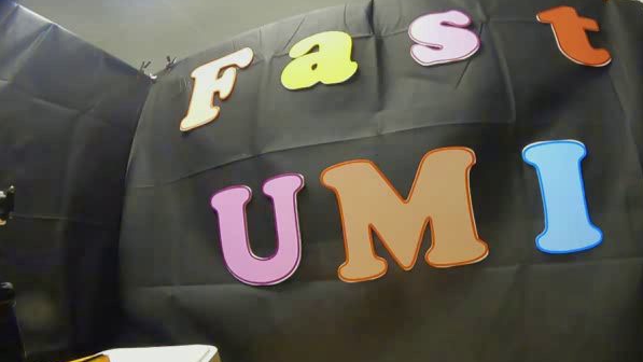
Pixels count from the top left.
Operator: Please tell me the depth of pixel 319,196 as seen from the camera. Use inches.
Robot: It's 37.2 in away.
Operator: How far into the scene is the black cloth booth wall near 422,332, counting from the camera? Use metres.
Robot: Approximately 0.740 m.
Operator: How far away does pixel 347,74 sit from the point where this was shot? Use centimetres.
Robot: Its depth is about 104.9 cm.
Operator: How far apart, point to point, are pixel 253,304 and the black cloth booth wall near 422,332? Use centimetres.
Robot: It comes to 48.0 cm.
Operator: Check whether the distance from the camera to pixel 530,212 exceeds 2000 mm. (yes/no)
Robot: No
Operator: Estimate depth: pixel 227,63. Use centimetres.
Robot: About 124.0 cm.
